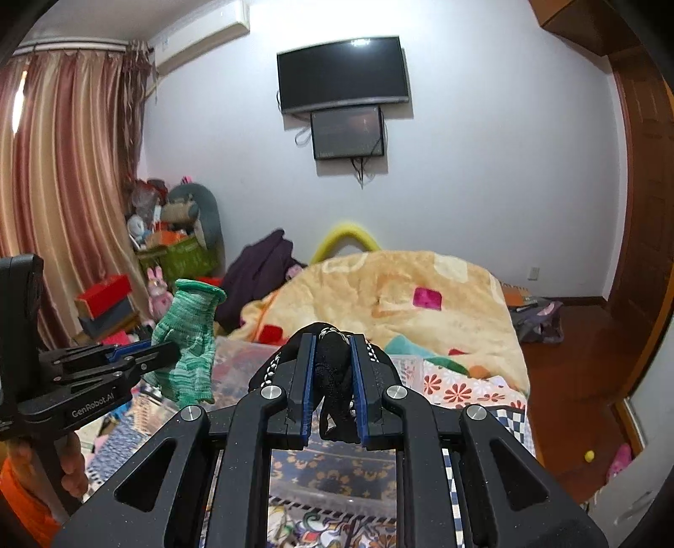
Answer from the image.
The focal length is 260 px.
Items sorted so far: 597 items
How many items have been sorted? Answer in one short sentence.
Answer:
597 items have been sorted so far.
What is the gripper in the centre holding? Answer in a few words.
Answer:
A black cloth item
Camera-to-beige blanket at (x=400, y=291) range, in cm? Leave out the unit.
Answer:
71.8
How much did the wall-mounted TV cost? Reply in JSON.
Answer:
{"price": null, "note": "can't tell from the photo"}
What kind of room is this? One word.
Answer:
Bedroom
